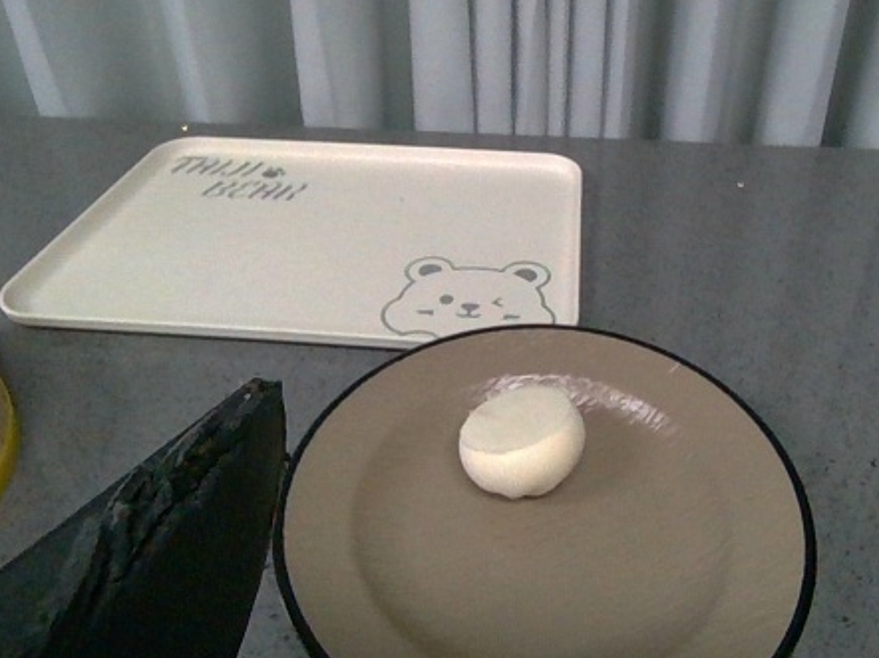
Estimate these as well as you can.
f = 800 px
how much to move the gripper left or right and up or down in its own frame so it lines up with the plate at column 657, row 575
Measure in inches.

right 1.9, down 9.0

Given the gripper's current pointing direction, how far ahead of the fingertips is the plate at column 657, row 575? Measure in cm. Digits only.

14.2

